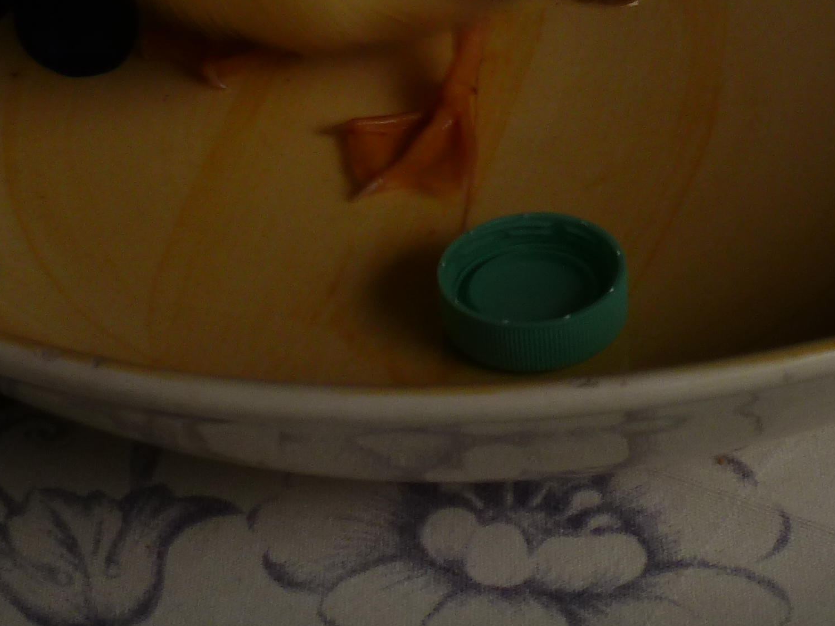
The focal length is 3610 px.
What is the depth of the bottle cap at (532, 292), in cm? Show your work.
Edges: (438, 291), (627, 291)
True size: about 3.1 cm
Size in the image = 627 - 438 = 189 px
Depth = focal length * true size / size in the image = 3610 * 3.1 / 189 = 59.2 cm
